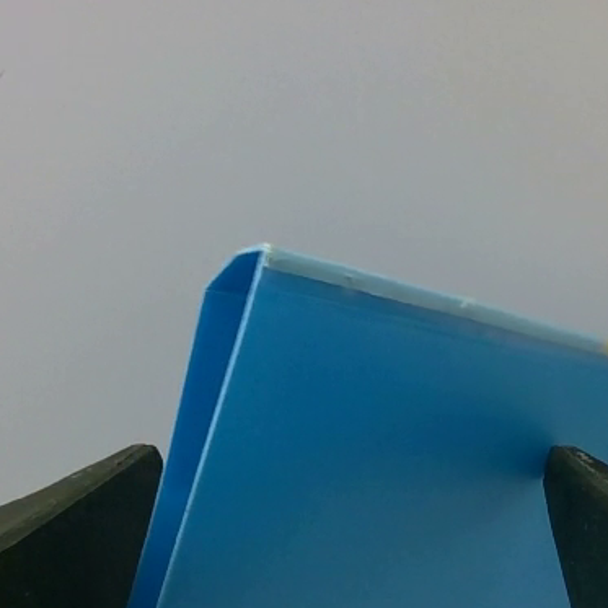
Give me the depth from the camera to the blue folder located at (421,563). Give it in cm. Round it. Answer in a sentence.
I'd say 14 centimeters.
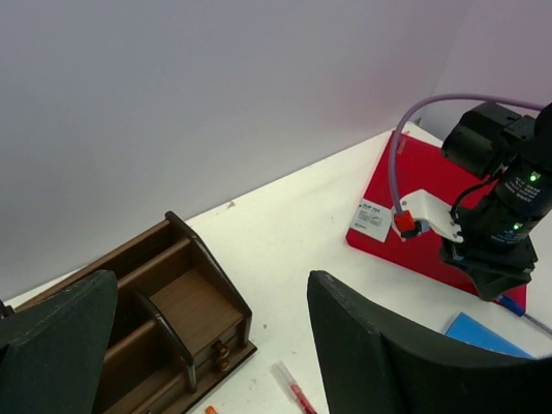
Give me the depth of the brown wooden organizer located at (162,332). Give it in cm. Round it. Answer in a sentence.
I'd say 38 centimeters.
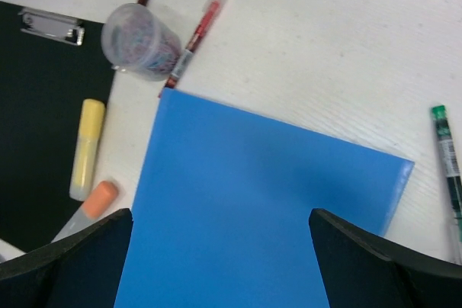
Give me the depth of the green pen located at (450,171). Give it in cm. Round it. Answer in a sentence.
I'd say 24 centimeters.
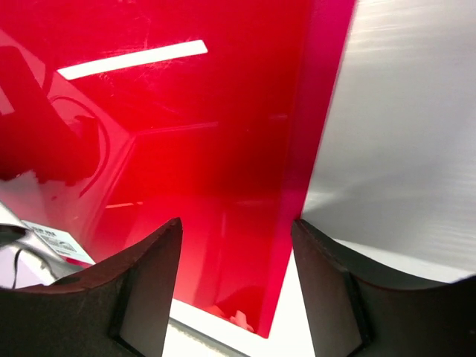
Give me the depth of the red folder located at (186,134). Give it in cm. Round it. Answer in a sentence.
I'd say 14 centimeters.
